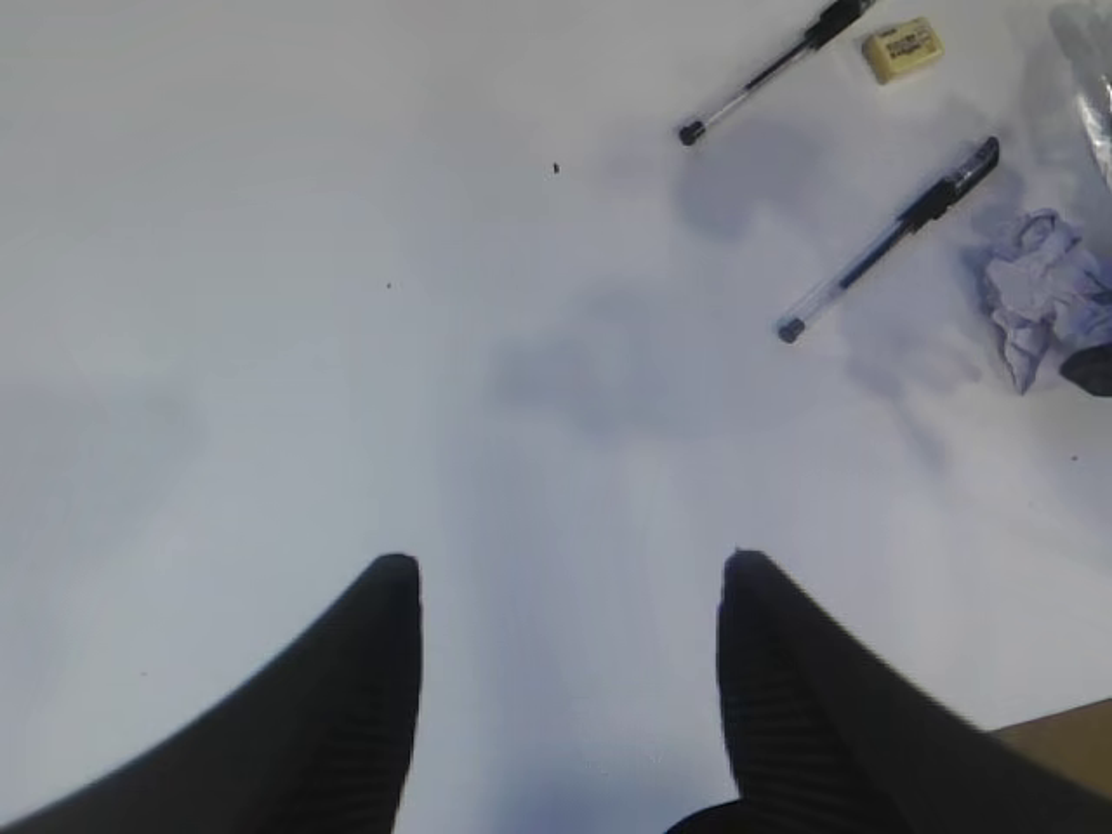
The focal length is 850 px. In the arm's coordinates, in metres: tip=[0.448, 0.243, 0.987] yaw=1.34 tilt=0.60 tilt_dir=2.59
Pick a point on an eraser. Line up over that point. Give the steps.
Eraser: at (906, 49)
Going straight down, the gripper lands at: (444, 579)
Offset right in the image: about 0.206 m
Offset up in the image: about 0.246 m
Image right, in the arm's axes = (cos(yaw), sin(yaw)) = (cos(1.34), sin(1.34)) = (0.229, 0.973)
Image up, in the arm's axes = (-sin(yaw), cos(yaw)) = (-0.973, 0.229)
Move = offset right * image right + offset up * image up = 0.206 * (0.229, 0.973) + 0.246 * (-0.973, 0.229) = (-0.192, 0.257) m
New position = tip + move = (0.448, 0.243) + (-0.192, 0.257) = (0.256, 0.500) m
Distance to move = sqrt((-0.192)^2 + 0.257^2) = 0.321 m
Already lined up (within 0.02 m)? 0.321 >= 0.02, so no
